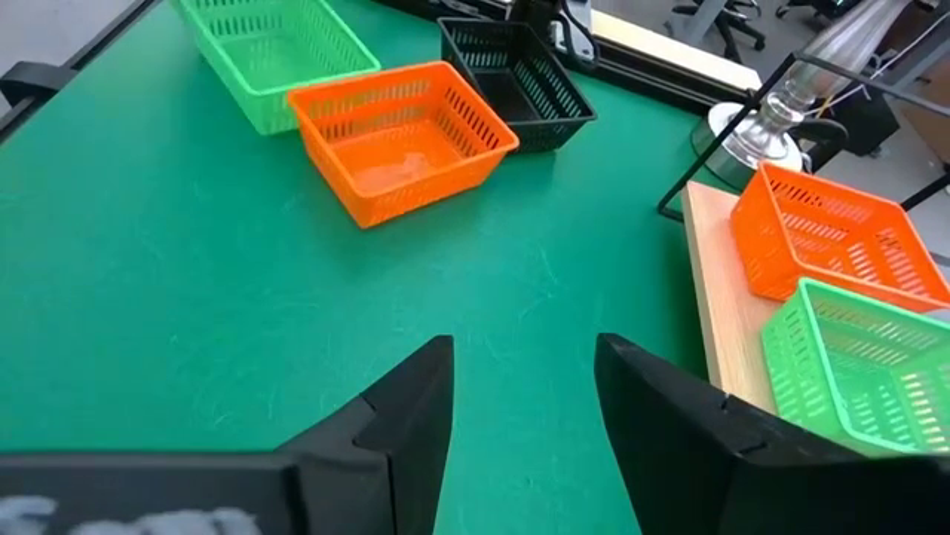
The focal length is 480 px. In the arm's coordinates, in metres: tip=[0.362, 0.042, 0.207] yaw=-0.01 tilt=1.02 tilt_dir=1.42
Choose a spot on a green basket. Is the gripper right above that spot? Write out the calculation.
Green basket: pixel (855, 351)
Spot straight below the gripper: (407, 517)
Error right in the image ≈ 0.329 m
Error up in the image ≈ 0.122 m
Image right, in the arm's axes = (cos(yaw), sin(yaw)) = (cos(-0.01), sin(-0.01)) = (1.000, -0.010)
Image up, in the arm's axes = (-sin(yaw), cos(yaw)) = (0.010, 1.000)
Move = error right · image right + error up · image up = 0.329 · (1.000, -0.010) + 0.122 · (0.010, 1.000) = (0.330, 0.119) m
Target = tip + move = (0.362, 0.042) + (0.330, 0.119) = (0.692, 0.161) m
Length of the move = √(0.330² + 0.119²) = 0.351 m
Lined up (within 0.02 m)? 0.351 ≥ 0.02, so no
